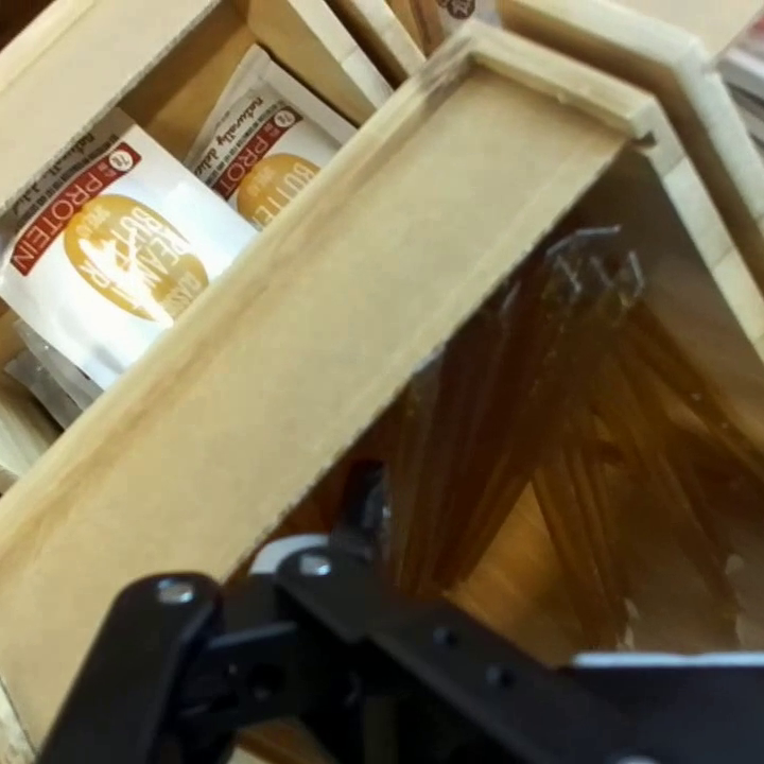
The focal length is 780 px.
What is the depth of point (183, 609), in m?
0.103
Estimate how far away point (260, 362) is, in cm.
14.8
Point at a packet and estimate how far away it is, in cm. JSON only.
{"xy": [107, 247], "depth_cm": 23.7}
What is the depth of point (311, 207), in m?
0.156
